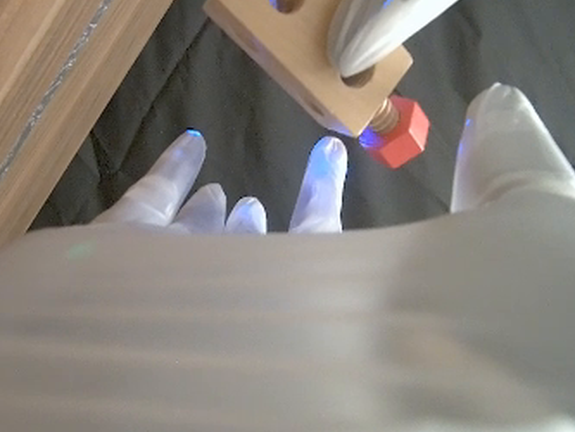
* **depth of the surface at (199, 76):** 58.0 centimeters
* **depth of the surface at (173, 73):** 56.9 centimeters
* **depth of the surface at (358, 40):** 10.2 centimeters
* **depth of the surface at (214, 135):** 60.8 centimeters
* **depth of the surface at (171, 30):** 55.1 centimeters
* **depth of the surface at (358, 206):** 70.8 centimeters
